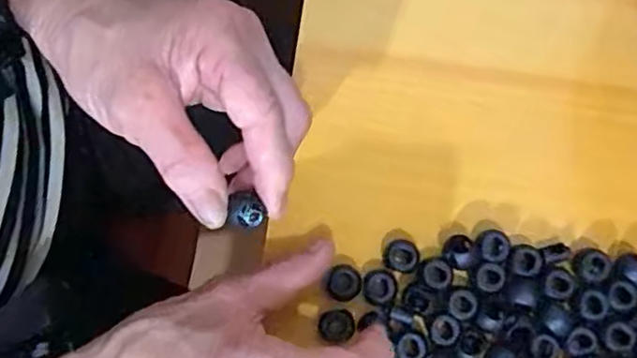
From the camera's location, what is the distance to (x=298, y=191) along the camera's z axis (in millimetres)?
337

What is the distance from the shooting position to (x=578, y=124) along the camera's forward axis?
0.34m

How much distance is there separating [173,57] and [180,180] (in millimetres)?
48

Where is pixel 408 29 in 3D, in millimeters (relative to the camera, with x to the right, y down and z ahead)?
(49, -81, 352)

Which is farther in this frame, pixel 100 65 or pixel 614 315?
pixel 614 315

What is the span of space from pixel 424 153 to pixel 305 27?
0.09m

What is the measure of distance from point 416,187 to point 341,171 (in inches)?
1.57

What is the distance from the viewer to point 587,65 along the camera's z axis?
0.35 meters

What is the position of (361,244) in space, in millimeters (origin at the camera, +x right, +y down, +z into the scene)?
(22, 33, 332)

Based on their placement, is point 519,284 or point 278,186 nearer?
point 278,186

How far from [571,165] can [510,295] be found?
79 millimetres

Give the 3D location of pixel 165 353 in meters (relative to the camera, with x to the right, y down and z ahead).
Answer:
(-0.063, 0.072, 0.266)

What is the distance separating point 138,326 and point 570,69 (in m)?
0.25

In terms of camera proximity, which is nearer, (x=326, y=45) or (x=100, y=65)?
(x=100, y=65)

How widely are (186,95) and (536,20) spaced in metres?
0.20

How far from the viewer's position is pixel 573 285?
31.5 cm

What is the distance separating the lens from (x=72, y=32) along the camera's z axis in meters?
0.25

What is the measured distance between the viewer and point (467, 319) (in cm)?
31.2

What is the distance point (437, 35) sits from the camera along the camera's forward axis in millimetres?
352

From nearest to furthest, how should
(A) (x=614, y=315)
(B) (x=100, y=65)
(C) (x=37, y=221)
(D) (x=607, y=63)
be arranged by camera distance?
1. (B) (x=100, y=65)
2. (A) (x=614, y=315)
3. (D) (x=607, y=63)
4. (C) (x=37, y=221)

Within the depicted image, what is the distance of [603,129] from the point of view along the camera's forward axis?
0.34m

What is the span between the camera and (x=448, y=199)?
13.13 inches

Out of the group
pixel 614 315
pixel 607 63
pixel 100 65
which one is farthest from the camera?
pixel 607 63
